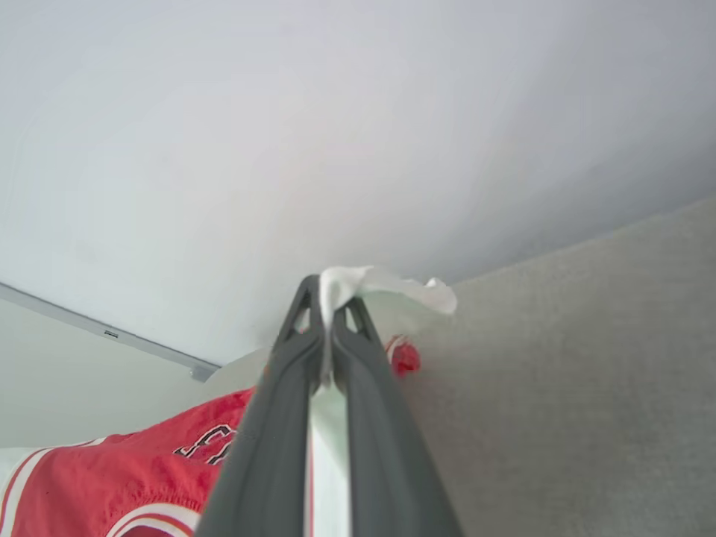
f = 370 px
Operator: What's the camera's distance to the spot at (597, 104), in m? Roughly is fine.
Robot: The camera is 0.36 metres from the spot at (597, 104).
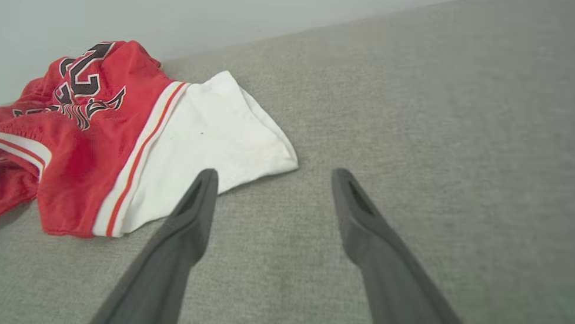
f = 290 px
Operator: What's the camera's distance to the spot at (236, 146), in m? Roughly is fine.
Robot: The camera is 0.20 metres from the spot at (236, 146).
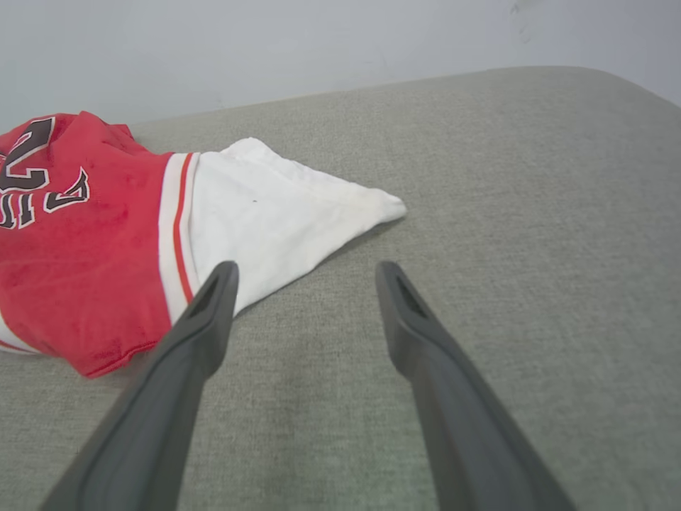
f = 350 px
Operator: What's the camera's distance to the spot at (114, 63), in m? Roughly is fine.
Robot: The camera is 0.48 metres from the spot at (114, 63).
